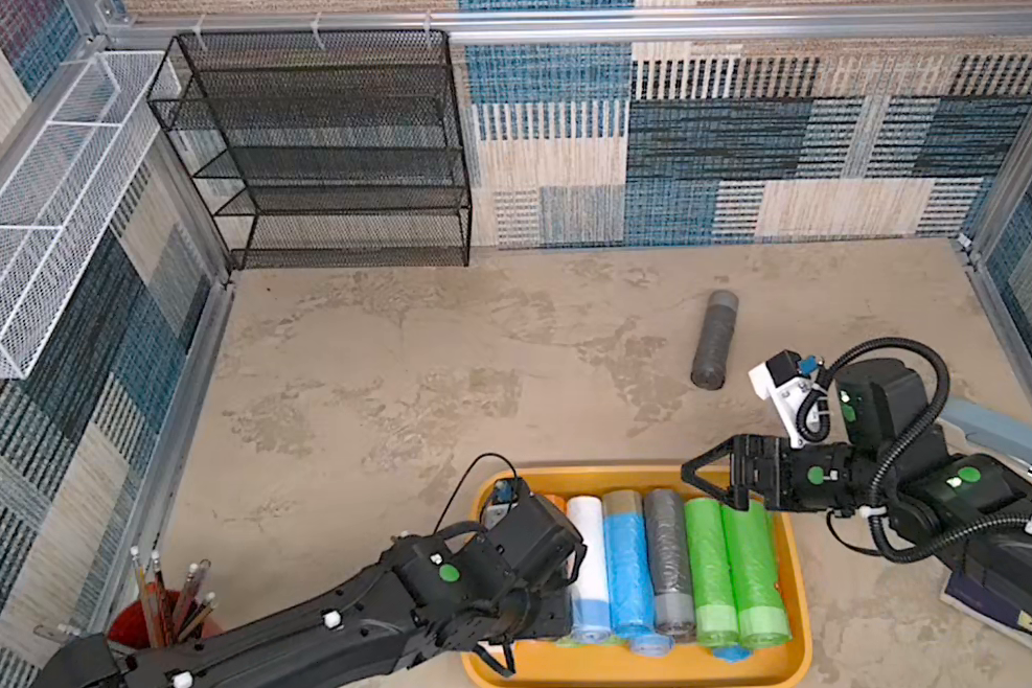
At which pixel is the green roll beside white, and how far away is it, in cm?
(714, 602), 80.7 cm
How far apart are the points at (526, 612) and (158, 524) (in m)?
0.568
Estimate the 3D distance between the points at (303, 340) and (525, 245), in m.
0.365
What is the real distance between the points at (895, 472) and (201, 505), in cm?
79.8
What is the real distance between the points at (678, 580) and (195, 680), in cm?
49.2
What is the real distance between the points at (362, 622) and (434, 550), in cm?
9.1
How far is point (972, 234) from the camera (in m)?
1.246
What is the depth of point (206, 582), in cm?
76.3
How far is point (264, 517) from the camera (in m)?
0.962
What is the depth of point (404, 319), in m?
1.158
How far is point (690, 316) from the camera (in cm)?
115.0
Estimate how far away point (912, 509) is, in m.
0.589
